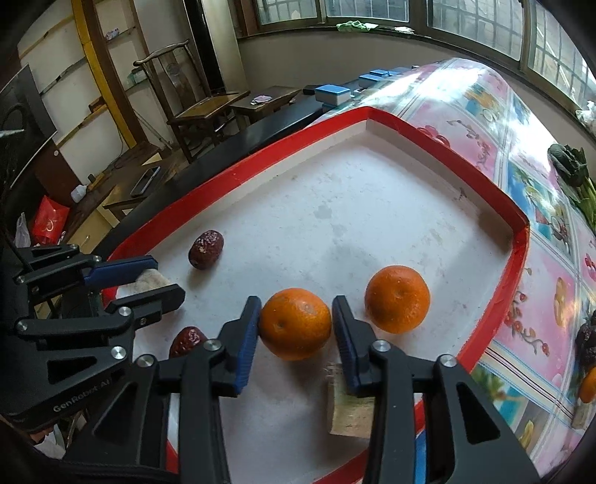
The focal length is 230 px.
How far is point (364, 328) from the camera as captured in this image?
0.09 metres

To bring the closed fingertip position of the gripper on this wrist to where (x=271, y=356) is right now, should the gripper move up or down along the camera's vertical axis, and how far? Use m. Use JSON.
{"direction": "down", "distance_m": 0.026}

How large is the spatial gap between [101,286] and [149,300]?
43 millimetres

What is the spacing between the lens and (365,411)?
7.2 cm

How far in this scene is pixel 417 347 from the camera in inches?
4.35

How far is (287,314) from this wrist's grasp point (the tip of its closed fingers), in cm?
3.1

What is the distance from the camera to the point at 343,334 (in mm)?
89

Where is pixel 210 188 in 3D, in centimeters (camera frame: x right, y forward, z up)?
(-6.7, 16.8, 4.5)

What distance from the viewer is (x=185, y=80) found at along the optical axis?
1105 millimetres

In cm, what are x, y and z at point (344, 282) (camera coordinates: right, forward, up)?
(3.0, 13.8, -2.3)

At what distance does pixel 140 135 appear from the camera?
1334 millimetres

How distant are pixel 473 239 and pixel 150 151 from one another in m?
1.71

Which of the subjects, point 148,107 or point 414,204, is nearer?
point 414,204

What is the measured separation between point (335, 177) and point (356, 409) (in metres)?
0.17

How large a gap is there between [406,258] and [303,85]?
163.8cm

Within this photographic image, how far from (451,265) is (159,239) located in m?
0.22

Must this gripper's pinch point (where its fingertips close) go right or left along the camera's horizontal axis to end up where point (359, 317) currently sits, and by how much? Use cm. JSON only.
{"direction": "right", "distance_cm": 3.6}

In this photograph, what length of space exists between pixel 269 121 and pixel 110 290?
0.28m

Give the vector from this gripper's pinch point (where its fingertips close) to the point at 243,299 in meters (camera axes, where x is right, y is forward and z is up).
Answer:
(-0.034, 0.010, 0.002)

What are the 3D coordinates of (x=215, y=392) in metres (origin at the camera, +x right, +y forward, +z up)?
(-0.026, 0.061, -0.049)

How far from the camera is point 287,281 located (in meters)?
0.14

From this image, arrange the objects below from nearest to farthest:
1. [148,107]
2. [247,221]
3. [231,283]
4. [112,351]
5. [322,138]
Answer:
[112,351] < [231,283] < [247,221] < [322,138] < [148,107]

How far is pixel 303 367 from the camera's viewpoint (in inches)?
4.48

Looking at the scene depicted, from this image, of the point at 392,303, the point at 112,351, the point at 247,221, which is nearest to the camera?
the point at 112,351

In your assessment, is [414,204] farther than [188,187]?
No

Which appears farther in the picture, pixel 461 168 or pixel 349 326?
pixel 461 168

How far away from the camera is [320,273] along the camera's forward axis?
143mm
